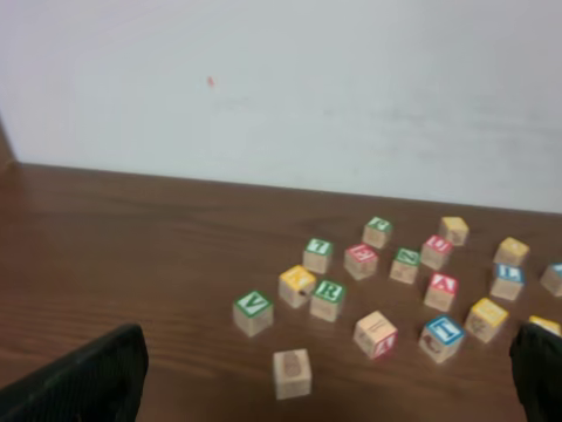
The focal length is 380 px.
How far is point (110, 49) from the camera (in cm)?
54.1
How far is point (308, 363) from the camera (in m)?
0.343
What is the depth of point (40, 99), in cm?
58.7
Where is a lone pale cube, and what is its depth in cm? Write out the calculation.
Location: (292, 372)
Edge pixels: (289, 351), (295, 396)
Span in the image = √((295 - 289)² + (396 - 351)²) = 45 px
True span ≈ 4.0 cm
Distance = focal length · true span / span in the image = 380 · 4.0 / 45 = 33.8 cm
